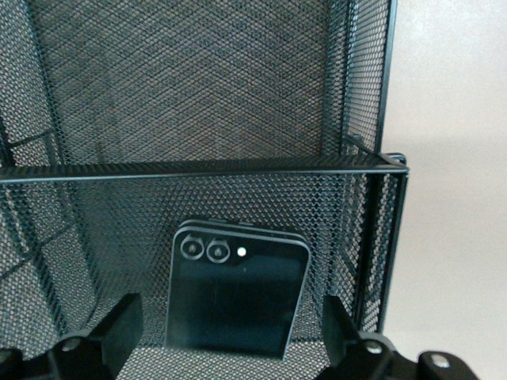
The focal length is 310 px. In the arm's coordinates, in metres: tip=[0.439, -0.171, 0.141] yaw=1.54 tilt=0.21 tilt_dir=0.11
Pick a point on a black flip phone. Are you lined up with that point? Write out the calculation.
Black flip phone: pixel (235, 295)
Spot straight below the gripper: (235, 291)
Error right in the picture ≈ 0.000 m
Error up in the picture ≈ -0.003 m
Picture right, in the arm's axes = (cos(yaw), sin(yaw)) = (cos(1.54), sin(1.54)) = (0.031, 1.000)
Picture up, in the arm's axes = (-sin(yaw), cos(yaw)) = (-1.000, 0.031)
Move = error right * picture right + error up * picture up = 0.000 * (0.031, 1.000) + (-0.003) * (-1.000, 0.031) = (0.003, 0.000) m
New position = tip + move = (0.439, -0.171) + (0.003, 0.000) = (0.442, -0.171) m
Length of the move = sqrt(0.003^2 + 0.000^2) = 0.003 m
Lined up (within 0.02 m)? 0.003 < 0.02, so yes
